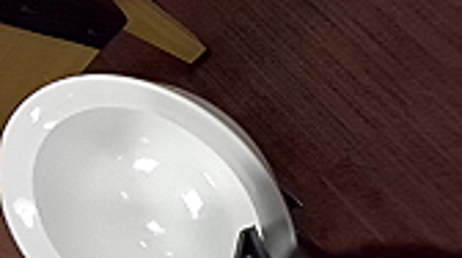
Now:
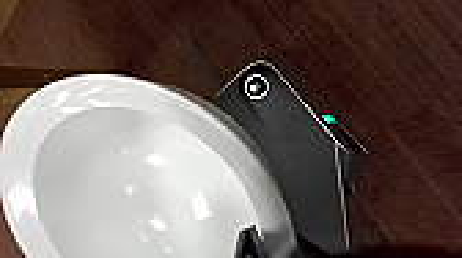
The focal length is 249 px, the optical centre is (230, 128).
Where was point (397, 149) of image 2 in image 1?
[332, 193]
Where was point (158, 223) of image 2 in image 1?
moved
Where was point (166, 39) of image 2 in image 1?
hidden
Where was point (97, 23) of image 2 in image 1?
hidden
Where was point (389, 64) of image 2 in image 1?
[314, 126]
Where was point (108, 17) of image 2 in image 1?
hidden
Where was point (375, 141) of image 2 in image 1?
[314, 188]
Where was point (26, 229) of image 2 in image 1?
moved
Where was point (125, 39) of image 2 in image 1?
hidden
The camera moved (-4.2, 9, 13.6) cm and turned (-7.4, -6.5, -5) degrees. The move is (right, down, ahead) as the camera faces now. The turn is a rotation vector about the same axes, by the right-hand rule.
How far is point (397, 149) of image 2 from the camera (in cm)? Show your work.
Same point in image 1: (332, 193)
Lens distortion: small
With the camera's turn undone = (332, 193) rotated by (7.4, 6.5, 5) degrees = (358, 172)
Shift in x = 358 - 397 = -39 px
Pixels from centre = 358 - 230 = 128 px
Depth = (focal length * move right - pixels from centre * move ahead) / shift = (249 * (-4.2) - 128 * 13.6) / (-39) = (-1045.8 - 1740.8) / (-39) = -2786.6 / (-39) = 71.5 cm
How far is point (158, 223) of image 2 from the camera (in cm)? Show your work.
Same point in image 1: it moved, so can't triangulate
Depth by eye ~ 16.7 cm
